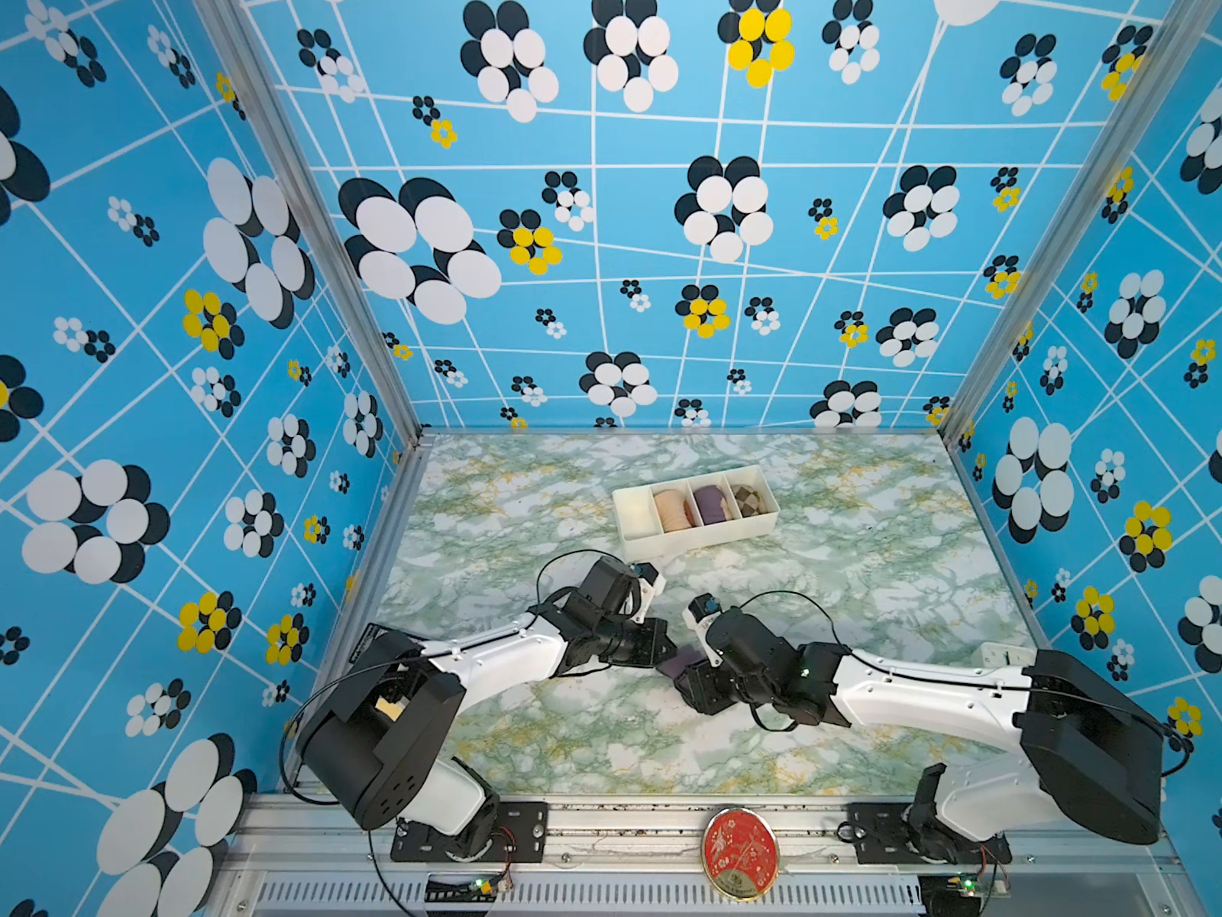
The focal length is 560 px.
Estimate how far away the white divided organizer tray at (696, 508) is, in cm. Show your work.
Endpoints: (687, 475), (704, 542)
Actual span ~ 13.4 cm
Span in the image = sqrt((704 - 687)**2 + (542 - 475)**2) = 69 px
Depth = focal length * actual span / span in the image = 560 * 13.4 / 69 = 108.8 cm
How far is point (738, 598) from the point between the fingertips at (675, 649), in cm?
17.0
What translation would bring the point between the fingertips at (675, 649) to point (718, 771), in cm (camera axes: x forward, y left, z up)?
-5.8, -5.8, -15.6
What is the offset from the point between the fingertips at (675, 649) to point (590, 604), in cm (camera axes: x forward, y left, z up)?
-15.7, 11.5, 10.3
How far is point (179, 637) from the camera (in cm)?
66.8
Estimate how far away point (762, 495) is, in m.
1.055
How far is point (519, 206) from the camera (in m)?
0.900
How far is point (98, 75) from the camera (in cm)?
55.9
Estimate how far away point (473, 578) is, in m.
1.001
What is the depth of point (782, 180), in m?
0.877
